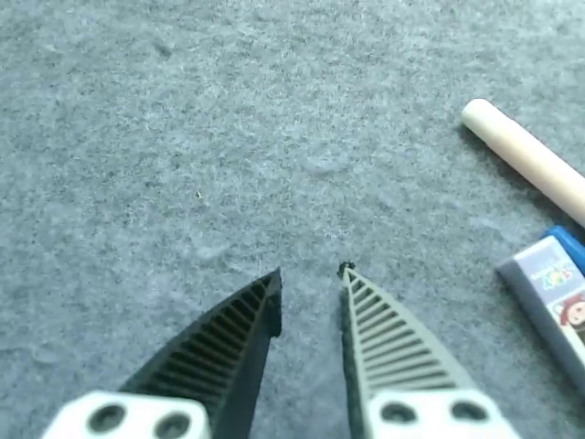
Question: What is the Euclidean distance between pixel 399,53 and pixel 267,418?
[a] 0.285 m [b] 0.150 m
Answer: [b]

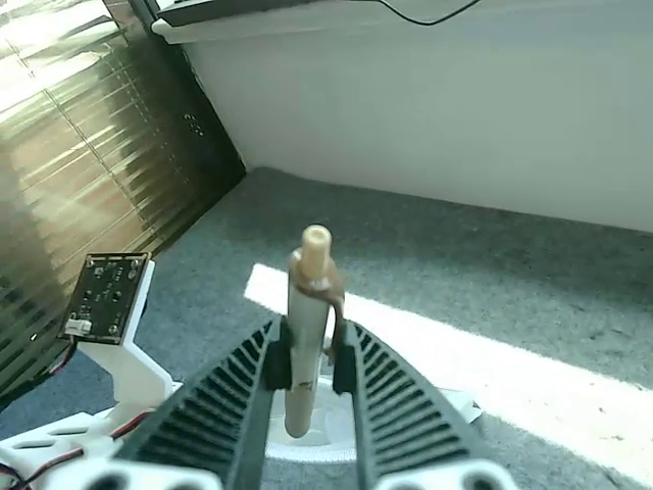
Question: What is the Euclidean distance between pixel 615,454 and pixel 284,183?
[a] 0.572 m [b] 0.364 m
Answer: [a]

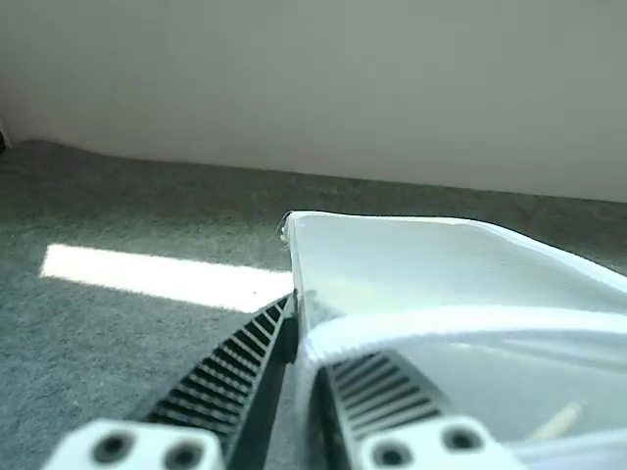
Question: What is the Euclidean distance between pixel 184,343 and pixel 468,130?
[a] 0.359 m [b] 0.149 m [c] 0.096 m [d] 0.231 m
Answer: [a]

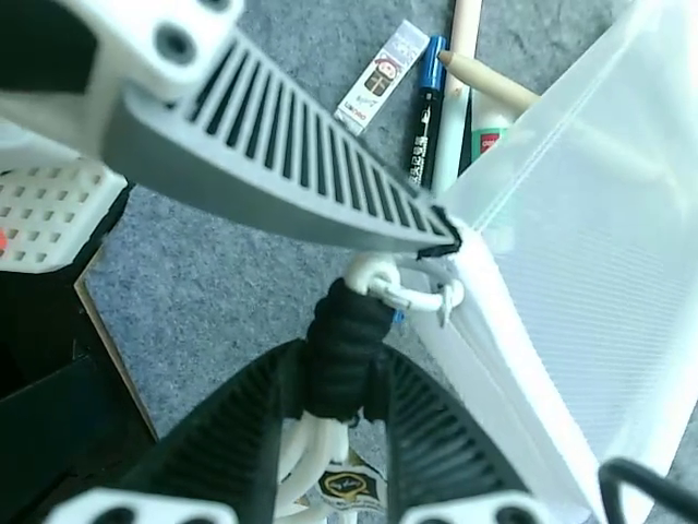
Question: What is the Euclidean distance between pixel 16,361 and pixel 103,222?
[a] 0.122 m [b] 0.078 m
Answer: [b]

